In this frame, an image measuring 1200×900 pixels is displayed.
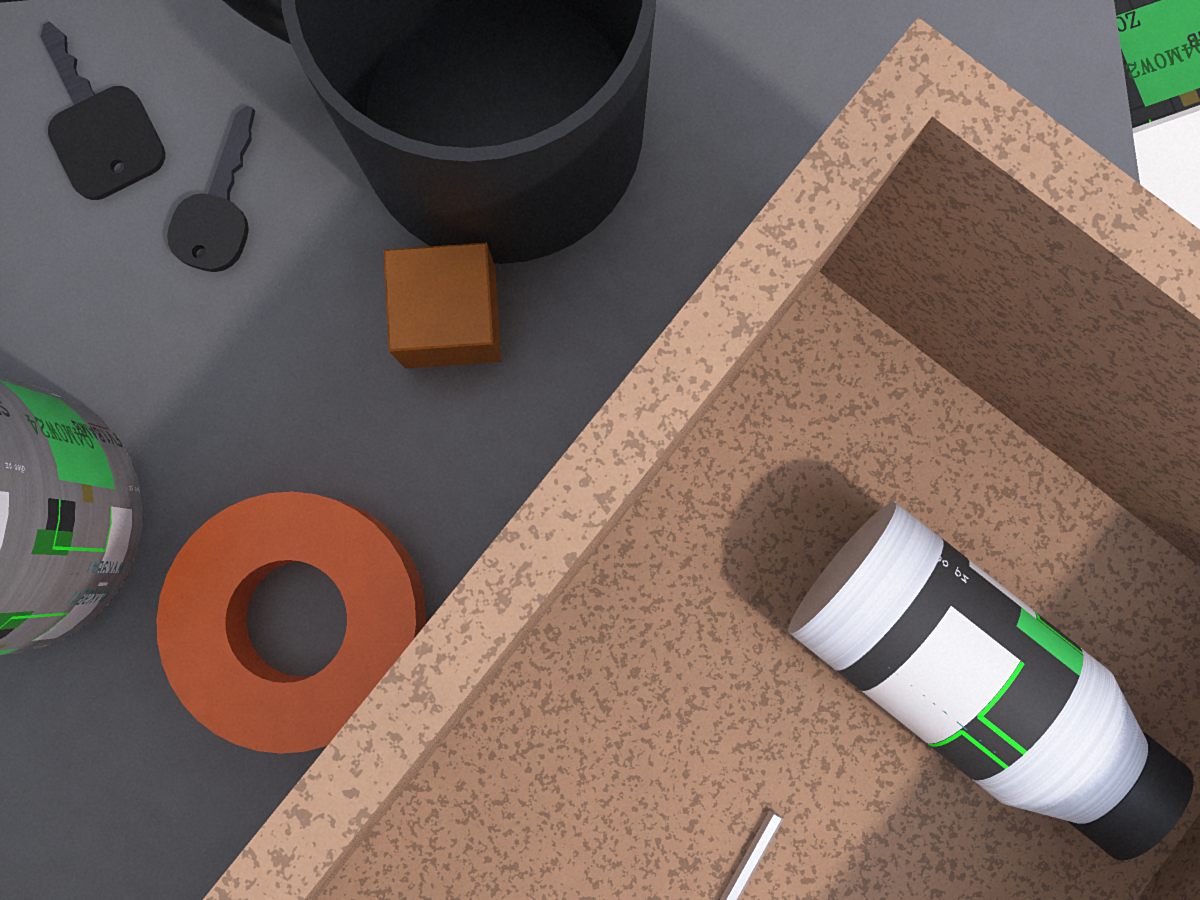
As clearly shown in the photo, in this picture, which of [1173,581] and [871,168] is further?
[1173,581]

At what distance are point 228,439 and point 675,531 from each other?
0.129 metres

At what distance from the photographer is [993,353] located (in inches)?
12.01

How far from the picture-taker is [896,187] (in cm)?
26.2

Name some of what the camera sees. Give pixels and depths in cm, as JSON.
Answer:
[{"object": "bottle", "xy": [990, 685], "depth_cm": 28.8}]

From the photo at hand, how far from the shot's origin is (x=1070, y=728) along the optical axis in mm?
287

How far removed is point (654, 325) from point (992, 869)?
175mm

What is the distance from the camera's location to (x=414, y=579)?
32.6 centimetres

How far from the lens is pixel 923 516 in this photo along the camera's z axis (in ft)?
1.101

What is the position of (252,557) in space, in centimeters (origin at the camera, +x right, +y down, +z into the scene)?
(-9.2, 2.8, 31.8)

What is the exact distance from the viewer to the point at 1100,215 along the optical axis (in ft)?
0.736

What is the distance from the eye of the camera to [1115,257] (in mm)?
224

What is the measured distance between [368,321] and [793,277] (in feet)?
0.519

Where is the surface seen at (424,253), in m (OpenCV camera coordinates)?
(-0.046, -0.052, 0.318)

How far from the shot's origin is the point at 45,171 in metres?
0.349

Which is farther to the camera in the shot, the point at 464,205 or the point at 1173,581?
the point at 1173,581

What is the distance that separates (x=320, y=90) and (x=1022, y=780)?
0.229 metres

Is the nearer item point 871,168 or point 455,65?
point 871,168
